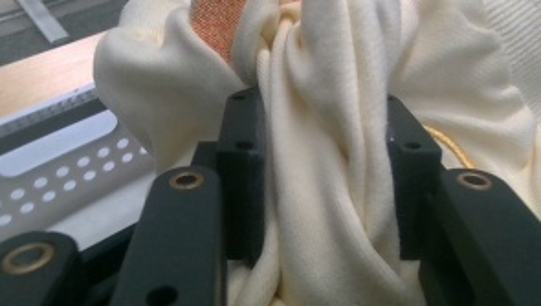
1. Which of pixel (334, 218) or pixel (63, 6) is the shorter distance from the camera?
pixel (334, 218)
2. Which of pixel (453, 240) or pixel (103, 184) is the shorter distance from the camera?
pixel (453, 240)
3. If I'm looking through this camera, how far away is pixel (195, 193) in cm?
7.5 cm
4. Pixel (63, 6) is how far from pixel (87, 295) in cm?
172.4 cm
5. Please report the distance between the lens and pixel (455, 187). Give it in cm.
7.7 cm
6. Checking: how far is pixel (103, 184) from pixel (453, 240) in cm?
29.1 cm
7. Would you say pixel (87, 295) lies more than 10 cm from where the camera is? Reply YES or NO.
NO
